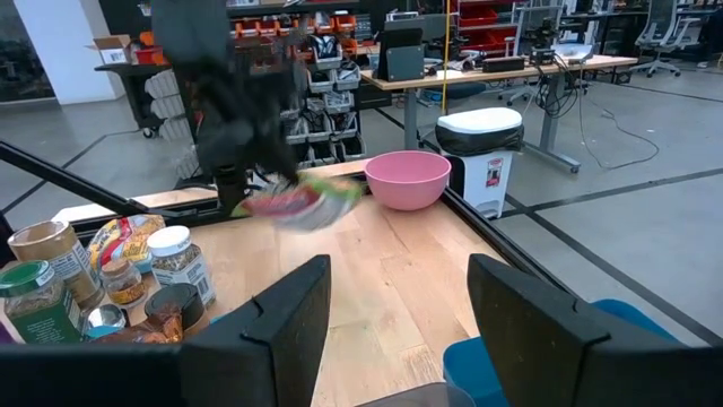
The spice jar at (x=179, y=267): how far in front of the fingers, along the direction the hand points? -> 261 millimetres
Is the spice jar at (x=179, y=267) right of the gripper or left of it? -> left
In the image, to point at the spice jar at (x=179, y=267), up or down for the end effector? -> down
